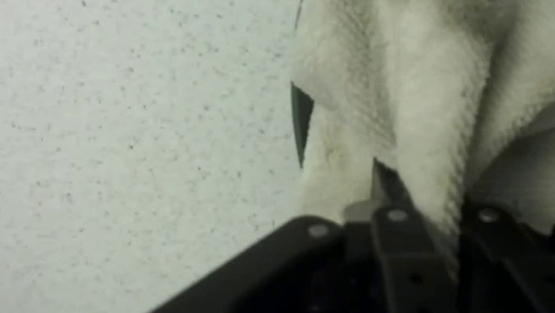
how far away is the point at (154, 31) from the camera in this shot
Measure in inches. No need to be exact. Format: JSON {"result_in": 10}
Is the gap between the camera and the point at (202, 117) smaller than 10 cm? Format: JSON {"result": false}
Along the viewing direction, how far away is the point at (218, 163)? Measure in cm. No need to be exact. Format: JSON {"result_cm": 26}
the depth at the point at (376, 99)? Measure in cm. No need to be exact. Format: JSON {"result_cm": 16}
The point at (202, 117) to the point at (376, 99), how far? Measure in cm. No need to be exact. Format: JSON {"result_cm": 11}
